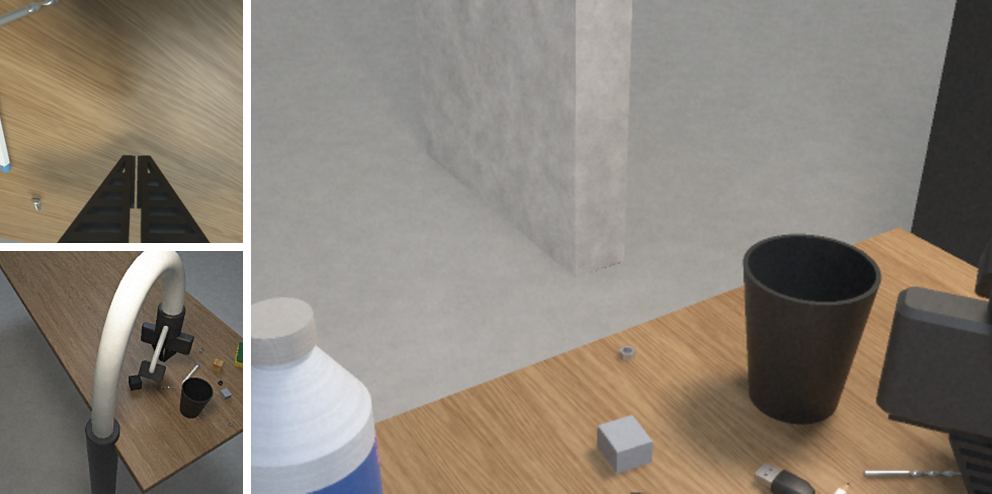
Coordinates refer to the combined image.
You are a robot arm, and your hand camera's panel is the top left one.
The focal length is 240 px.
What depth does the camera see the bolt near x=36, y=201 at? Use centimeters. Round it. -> 24 centimeters
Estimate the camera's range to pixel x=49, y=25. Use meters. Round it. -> 0.11 meters
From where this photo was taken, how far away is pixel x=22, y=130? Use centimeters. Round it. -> 17 centimeters
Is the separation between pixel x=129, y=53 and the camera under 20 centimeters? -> Yep
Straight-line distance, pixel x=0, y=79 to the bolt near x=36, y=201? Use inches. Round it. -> 6 inches
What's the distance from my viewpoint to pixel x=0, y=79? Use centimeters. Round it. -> 14 centimeters
